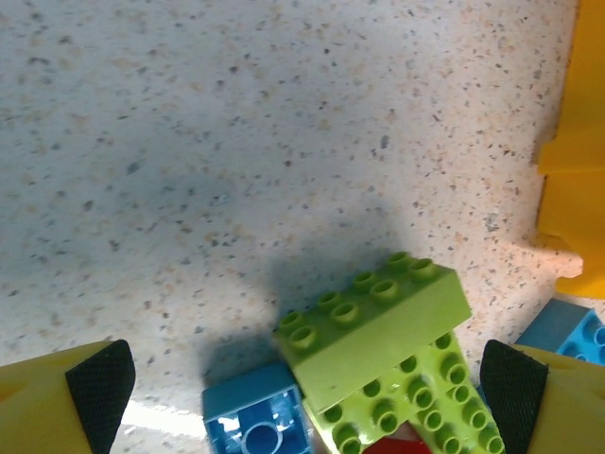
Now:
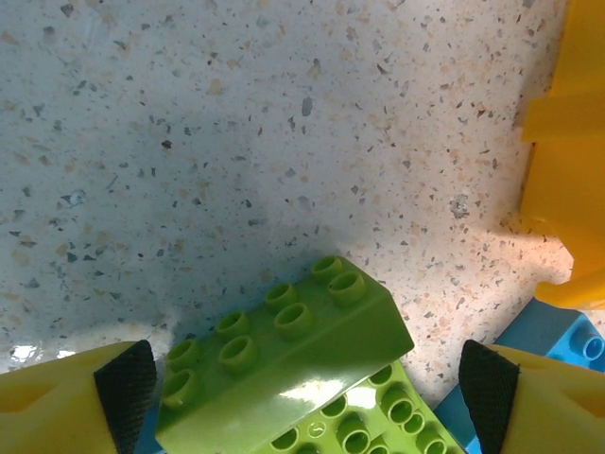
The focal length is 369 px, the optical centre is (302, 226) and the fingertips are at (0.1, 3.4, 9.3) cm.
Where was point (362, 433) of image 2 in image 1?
[428, 391]
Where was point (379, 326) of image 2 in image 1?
[446, 298]
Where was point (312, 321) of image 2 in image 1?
[398, 292]
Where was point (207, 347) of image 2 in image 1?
[309, 318]
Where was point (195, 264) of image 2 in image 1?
[300, 254]
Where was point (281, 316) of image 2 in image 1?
[375, 288]
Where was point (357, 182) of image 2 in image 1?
[418, 199]
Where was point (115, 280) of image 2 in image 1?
[243, 262]
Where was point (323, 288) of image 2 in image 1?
[398, 273]
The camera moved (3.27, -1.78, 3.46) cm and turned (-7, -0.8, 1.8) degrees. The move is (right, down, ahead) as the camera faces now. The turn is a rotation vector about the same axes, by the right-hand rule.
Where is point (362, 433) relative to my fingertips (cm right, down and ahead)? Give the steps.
In image 1: (428, 391)
Lens distortion: small
Without the rotation = (428, 391) rotated by (7, 0.8, -1.8) degrees = (432, 336)
Shift in y = 336 - 433 = -97 px
Pixels from centre = 336 - 226 = 110 px
Depth = (focal length * move down - pixels from centre * move ahead) / shift = (369 * (-1.78) - 110 * 3.46) / (-97) = (-656.82 - 380.6) / (-97) = -1037.42 / (-97) = 10.7 cm
Right of the camera = (x - centre x) * depth / focal length = (362 - 302) * 10.7 / 369 = 1.7 cm
Down from the camera = (y - centre y) * depth / focal length = (433 - 226) * 10.7 / 369 = 6.0 cm
Offset = (right, down, depth) - fingertips = (1.7, 6.0, 10.7) - (0.1, 3.4, 9.3) = (1.6, 2.6, 1.4) cm
Is that point where the fingertips would close? no
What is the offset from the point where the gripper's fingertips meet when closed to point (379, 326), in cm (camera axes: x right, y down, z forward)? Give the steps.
In image 1: (446, 298)
Lens distortion: small
Without the rotation = (446, 298) rotated by (7, 0.8, -1.8) degrees = (451, 248)
Shift in y = 248 - 326 = -78 px
Pixels from centre = 248 - 226 = 22 px
Depth = (focal length * move down - pixels from centre * move ahead) / shift = (369 * (-1.78) - 22 * 3.46) / (-78) = (-656.82 - 76.12) / (-78) = -732.94 / (-78) = 9.4 cm
Right of the camera = (x - centre x) * depth / focal length = (379 - 302) * 9.4 / 369 = 2.0 cm
Down from the camera = (y - centre y) * depth / focal length = (326 - 226) * 9.4 / 369 = 2.5 cm
Offset = (right, down, depth) - fingertips = (2.0, 2.5, 9.4) - (0.1, 3.4, 9.3) = (1.9, -0.9, 0.1) cm
Is that point where the fingertips would close? maybe
